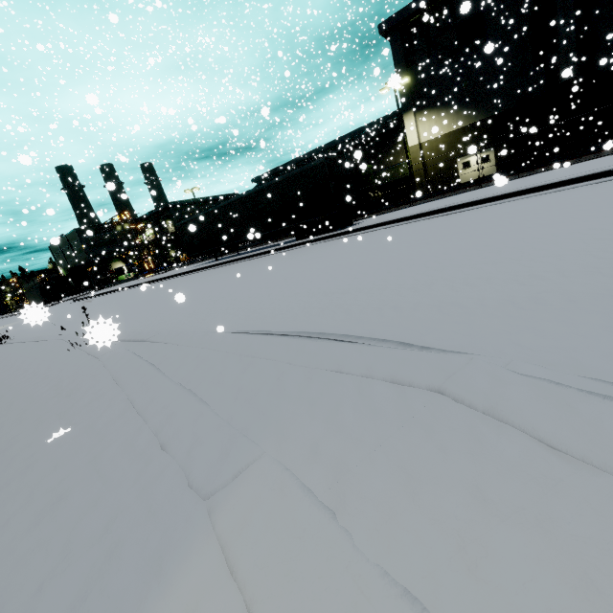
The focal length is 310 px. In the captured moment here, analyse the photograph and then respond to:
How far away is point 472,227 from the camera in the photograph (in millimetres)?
7105

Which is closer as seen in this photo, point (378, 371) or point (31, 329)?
point (378, 371)

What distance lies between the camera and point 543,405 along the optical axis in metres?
1.17

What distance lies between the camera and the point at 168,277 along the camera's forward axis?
23844 millimetres

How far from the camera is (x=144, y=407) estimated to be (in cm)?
223

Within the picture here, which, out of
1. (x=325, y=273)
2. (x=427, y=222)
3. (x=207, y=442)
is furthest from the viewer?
(x=427, y=222)

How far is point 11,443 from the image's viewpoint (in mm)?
2350

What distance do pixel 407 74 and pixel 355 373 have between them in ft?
118

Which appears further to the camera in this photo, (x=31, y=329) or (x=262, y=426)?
(x=31, y=329)

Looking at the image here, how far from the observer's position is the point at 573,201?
21.7ft

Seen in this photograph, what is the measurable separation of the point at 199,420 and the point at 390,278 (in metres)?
3.76

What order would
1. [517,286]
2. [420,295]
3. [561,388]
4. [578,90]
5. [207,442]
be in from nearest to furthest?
[561,388]
[207,442]
[517,286]
[420,295]
[578,90]

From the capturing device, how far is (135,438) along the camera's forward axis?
6.13ft

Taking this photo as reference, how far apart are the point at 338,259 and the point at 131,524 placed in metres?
7.76

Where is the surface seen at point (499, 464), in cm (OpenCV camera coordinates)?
(66, 54, 104)

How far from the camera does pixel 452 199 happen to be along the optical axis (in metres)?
13.9

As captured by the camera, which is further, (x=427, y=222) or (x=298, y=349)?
(x=427, y=222)

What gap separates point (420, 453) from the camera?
1.17 meters

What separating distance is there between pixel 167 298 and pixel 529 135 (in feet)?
102

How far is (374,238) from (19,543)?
10452mm

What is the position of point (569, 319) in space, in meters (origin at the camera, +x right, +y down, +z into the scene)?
(1.93, 0.09, 2.24)

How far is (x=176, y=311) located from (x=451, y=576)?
8.07 m

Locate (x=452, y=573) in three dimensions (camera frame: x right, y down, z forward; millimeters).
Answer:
(375, 685, 787)
